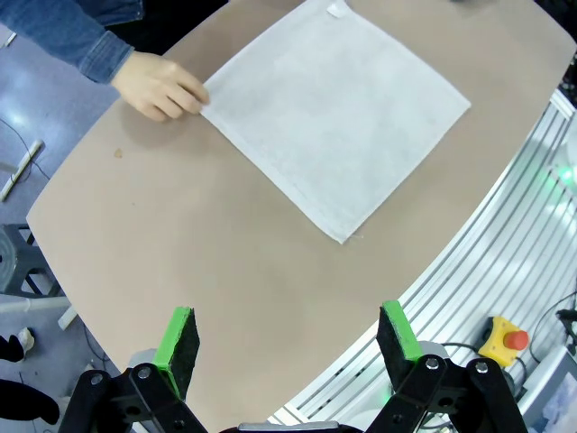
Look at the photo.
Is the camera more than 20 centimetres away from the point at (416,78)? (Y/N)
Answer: Y.
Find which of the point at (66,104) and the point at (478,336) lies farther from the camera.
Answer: It's the point at (66,104).
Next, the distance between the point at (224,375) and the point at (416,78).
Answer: approx 57.5 centimetres
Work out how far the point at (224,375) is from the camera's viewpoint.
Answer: I'd estimate 45.8 centimetres.
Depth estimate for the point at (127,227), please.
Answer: The depth is 50.5 centimetres.
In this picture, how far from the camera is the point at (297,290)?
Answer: 46.6 centimetres from the camera.
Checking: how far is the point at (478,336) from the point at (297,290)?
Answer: Roughly 40.4 centimetres.
